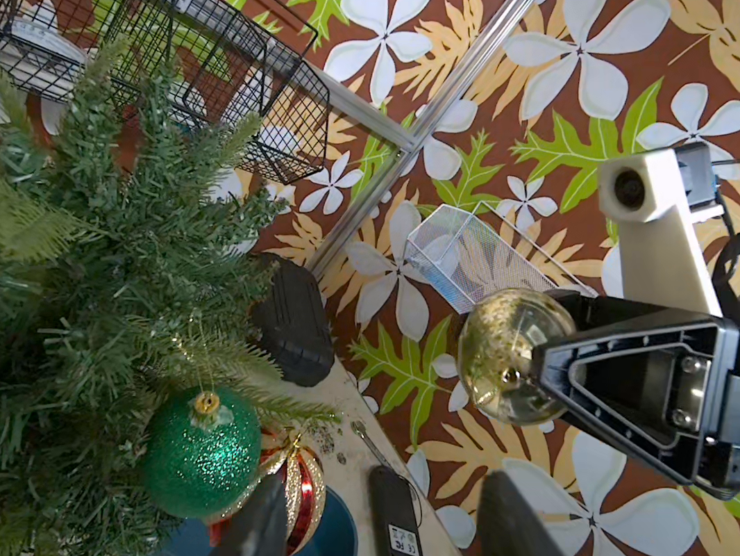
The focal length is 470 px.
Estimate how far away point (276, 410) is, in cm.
26.7
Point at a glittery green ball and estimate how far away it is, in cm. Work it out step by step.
Location: (200, 462)
Edge pixels: (200, 390), (200, 517)
Size in pixels = 517 - 390 = 127 px
Physical size ≈ 5.7 cm
Distance from the camera = focal length · physical size / size in pixels = 470 · 5.7 / 127 = 21.1 cm
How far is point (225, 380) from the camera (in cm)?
27.7
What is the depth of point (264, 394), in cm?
27.5
